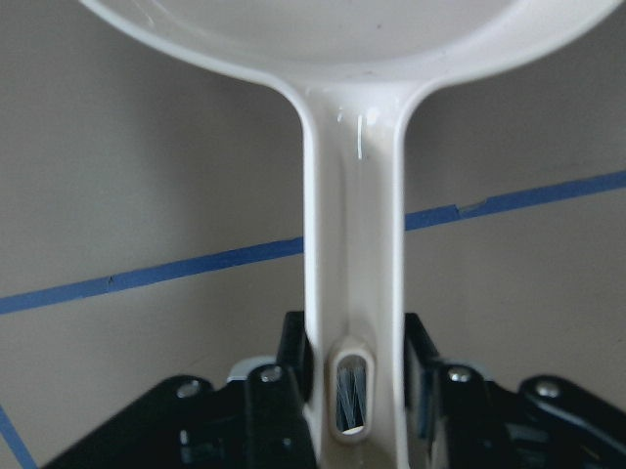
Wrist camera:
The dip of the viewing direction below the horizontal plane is 73 degrees.
